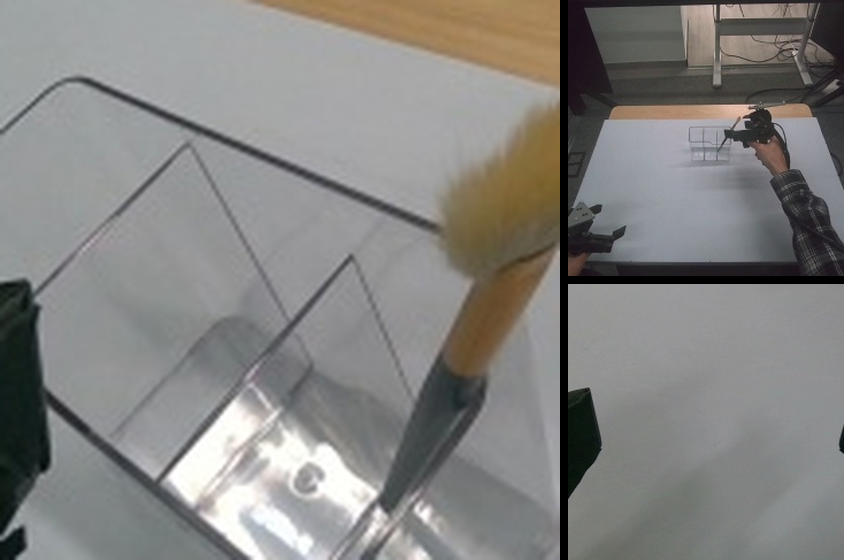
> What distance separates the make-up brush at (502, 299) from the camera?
10.3 centimetres
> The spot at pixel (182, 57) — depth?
37.9 centimetres
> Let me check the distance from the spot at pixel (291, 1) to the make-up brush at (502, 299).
34.3 centimetres
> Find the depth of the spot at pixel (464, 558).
15.9 centimetres
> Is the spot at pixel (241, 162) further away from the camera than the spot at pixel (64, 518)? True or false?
false
